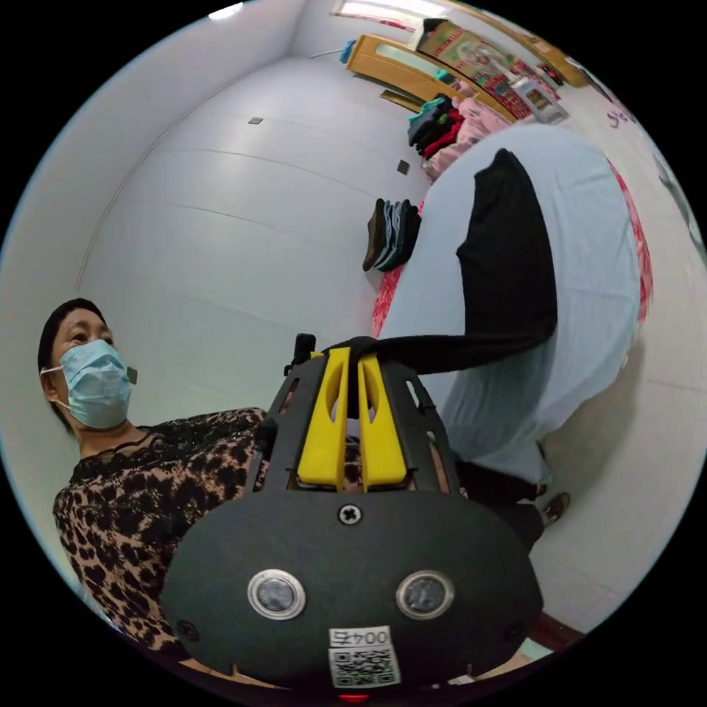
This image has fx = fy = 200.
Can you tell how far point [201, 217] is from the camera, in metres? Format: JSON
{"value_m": 1.036}

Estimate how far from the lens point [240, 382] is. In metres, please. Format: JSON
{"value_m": 1.285}

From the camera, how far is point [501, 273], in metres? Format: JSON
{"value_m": 0.451}

